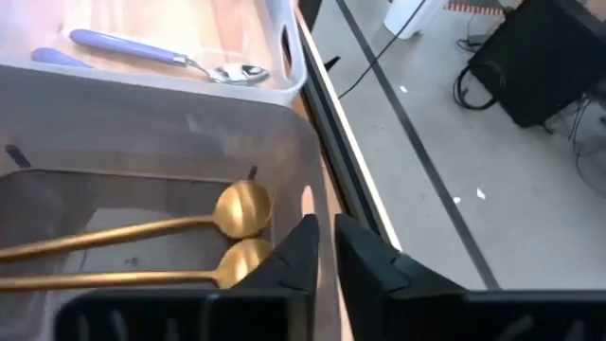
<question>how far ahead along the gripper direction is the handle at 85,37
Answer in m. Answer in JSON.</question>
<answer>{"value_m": 0.191}</answer>
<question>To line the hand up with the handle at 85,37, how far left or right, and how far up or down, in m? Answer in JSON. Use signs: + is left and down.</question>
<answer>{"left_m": 0.196, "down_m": -0.072}</answer>
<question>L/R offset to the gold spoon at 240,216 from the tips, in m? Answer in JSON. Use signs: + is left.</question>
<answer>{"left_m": 0.049}</answer>
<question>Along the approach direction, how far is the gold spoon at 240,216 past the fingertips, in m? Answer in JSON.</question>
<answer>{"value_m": 0.082}</answer>
